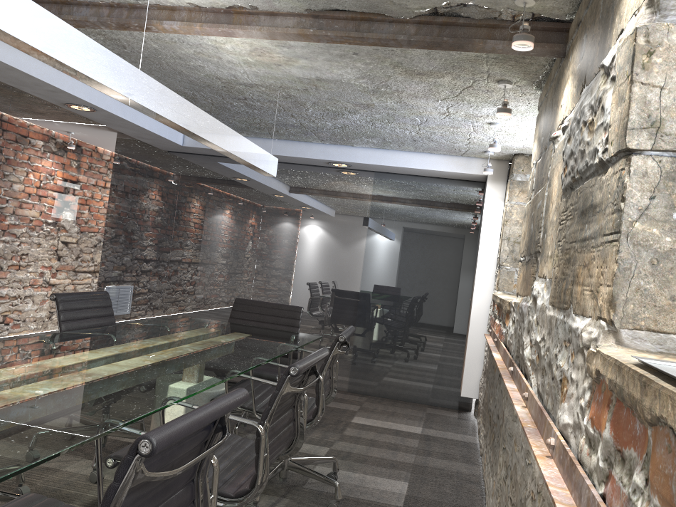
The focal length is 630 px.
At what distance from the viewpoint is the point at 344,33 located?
252 centimetres

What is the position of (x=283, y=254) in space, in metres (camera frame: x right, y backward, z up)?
(-0.51, -5.88, -0.01)

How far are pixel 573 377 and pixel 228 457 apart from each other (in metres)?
1.29

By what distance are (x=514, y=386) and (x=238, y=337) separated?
1.50 m

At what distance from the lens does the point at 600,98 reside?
147cm

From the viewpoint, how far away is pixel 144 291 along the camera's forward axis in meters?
6.14

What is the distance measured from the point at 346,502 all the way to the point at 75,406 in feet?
5.92

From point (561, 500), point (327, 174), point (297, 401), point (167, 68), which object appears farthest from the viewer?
point (327, 174)

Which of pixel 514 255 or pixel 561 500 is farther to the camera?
pixel 514 255

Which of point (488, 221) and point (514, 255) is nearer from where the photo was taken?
point (514, 255)

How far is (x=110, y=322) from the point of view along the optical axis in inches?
138

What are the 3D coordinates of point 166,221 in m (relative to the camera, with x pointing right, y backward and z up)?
(-1.65, -6.12, 0.31)

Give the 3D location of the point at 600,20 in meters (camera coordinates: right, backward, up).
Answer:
(0.70, -1.66, 0.62)

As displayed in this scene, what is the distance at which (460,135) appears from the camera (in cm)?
445

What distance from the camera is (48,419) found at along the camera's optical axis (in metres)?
1.51

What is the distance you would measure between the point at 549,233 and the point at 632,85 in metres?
1.03

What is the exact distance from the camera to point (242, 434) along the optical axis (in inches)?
158

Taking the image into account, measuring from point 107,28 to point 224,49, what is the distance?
1.92ft

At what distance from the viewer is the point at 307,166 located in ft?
19.3

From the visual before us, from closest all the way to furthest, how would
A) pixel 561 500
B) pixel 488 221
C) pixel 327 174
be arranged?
pixel 561 500, pixel 488 221, pixel 327 174

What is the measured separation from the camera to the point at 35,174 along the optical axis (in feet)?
17.0

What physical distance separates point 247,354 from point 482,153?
294cm

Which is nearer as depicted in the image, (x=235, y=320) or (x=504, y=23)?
(x=504, y=23)
